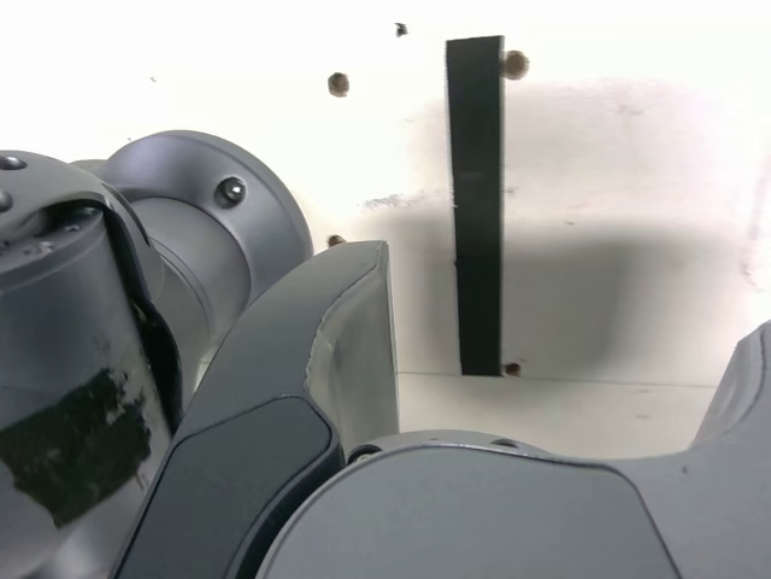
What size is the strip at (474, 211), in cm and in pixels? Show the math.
Actual size ≈ 14.8 cm
Edges: (474, 37), (474, 374)
Size in the image = 374 - 37 = 337 px
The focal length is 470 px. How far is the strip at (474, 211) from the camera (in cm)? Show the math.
Depth = focal length * actual size / size in the image = 470 * 14.8 / 337 = 20.6 cm
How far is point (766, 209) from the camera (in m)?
0.17
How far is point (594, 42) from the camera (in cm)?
15.5
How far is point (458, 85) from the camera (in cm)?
17.0
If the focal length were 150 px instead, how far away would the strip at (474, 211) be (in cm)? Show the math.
Depth = focal length * actual size / size in the image = 150 * 14.8 / 337 = 6.6 cm
